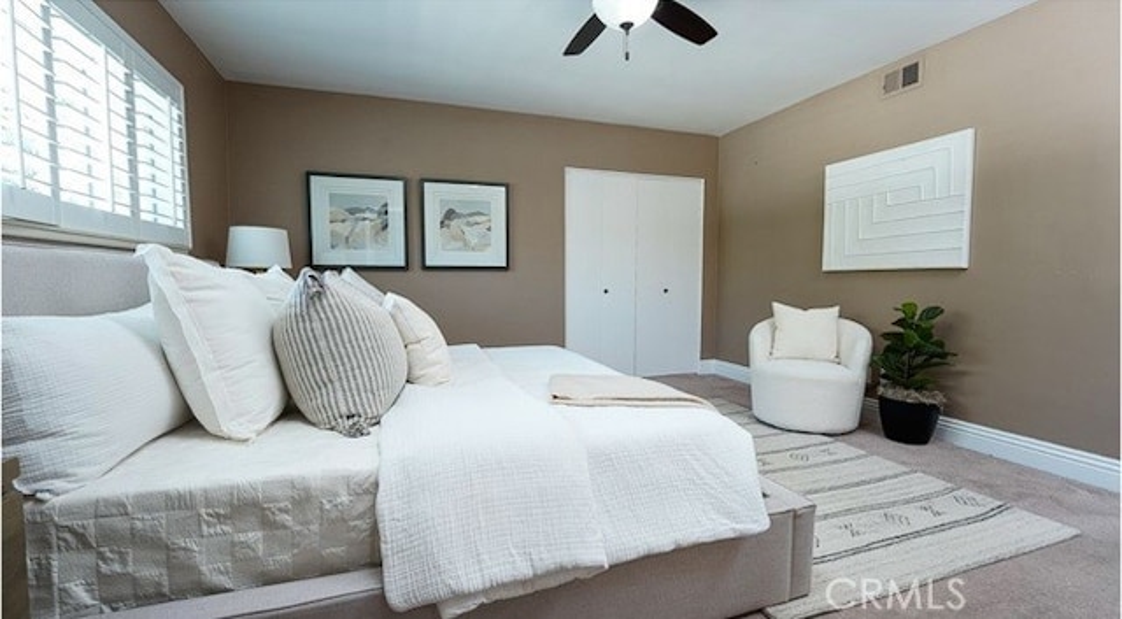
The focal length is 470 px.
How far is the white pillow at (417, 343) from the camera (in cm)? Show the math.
Endpoints: (405, 297), (436, 386)
Real span ≈ 34.1 cm
Span in pixels = √((436 − 405)² + (386 − 297)²) = 94 px
Distance from the camera = focal length × real span / span in pixels = 470 × 34.1 / 94 = 170.5 cm
